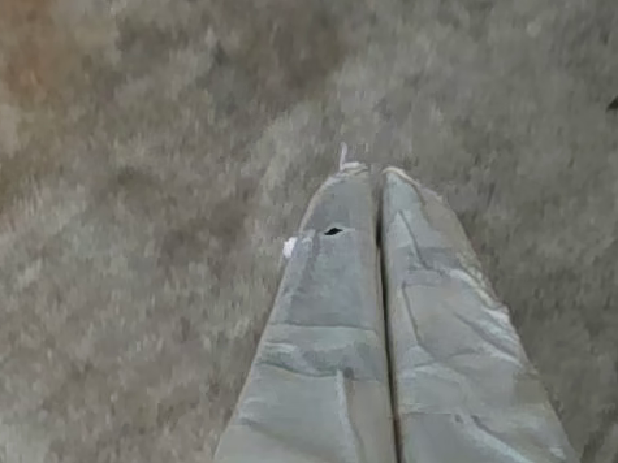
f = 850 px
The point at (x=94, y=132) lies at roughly 26.1 inches from the camera.
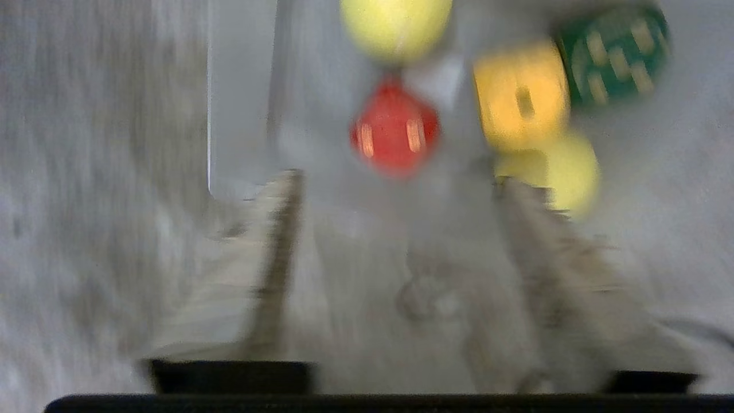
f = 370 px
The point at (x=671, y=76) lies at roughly 9.6 inches from the camera.
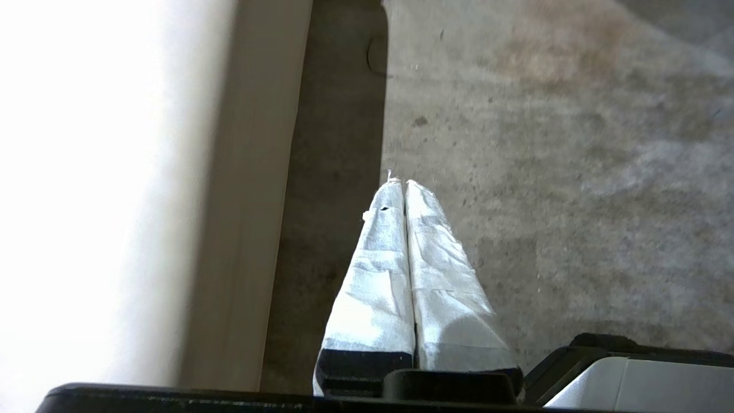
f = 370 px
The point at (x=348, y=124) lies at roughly 27.7 inches from the camera.
